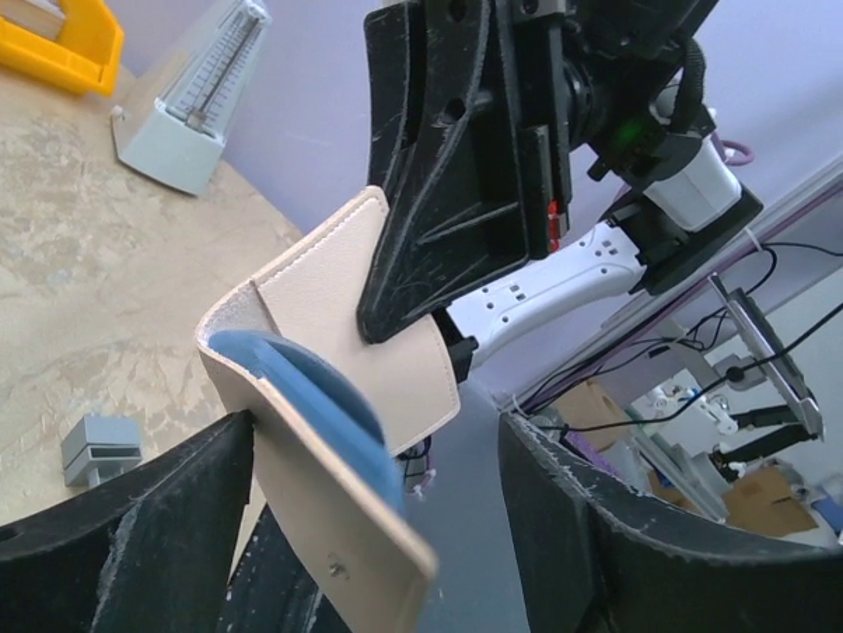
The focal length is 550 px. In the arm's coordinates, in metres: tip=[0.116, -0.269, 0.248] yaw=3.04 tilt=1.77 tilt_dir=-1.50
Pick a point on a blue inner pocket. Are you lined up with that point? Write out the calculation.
Blue inner pocket: pixel (325, 401)
Going straight down, the gripper lands: below the image
Gap right in the image ≈ -0.017 m
Gap up in the image ≈ -0.007 m, after correcting for the viewing angle (in raw pixels, the point is above the landing spot)
Image right, in the arm's axes = (cos(yaw), sin(yaw)) = (cos(3.04), sin(3.04)) = (-0.995, 0.101)
Image up, in the arm's axes = (-sin(yaw), cos(yaw)) = (-0.101, -0.995)
Move = gap right × image right + gap up × image up = -0.017 × (-0.995, 0.101) + (-0.007) × (-0.101, -0.995) = (0.018, 0.005) m
Target = tip + move = (0.116, -0.269) + (0.018, 0.005) = (0.134, -0.264) m
Length of the move = √(0.018² + 0.005²) = 0.019 m
Lined up (within 0.02 m)? 0.019 < 0.02, so yes
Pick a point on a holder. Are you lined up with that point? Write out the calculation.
Holder: pixel (347, 310)
Going straight down, the gripper lands: below the image
Gap right in the image ≈ -0.014 m
Gap up in the image ≈ 0.041 m
Image right, in the arm's axes = (cos(yaw), sin(yaw)) = (cos(3.04), sin(3.04)) = (-0.995, 0.101)
Image up, in the arm's axes = (-sin(yaw), cos(yaw)) = (-0.101, -0.995)
Move = gap right × image right + gap up × image up = -0.014 × (-0.995, 0.101) + 0.041 × (-0.101, -0.995) = (0.010, -0.042) m
Target = tip + move = (0.116, -0.269) + (0.010, -0.042) = (0.126, -0.311) m
Length of the move = √(0.010² + (-0.042)²) = 0.043 m
Lined up (within 0.02 m)? 0.043 ≥ 0.02, so no
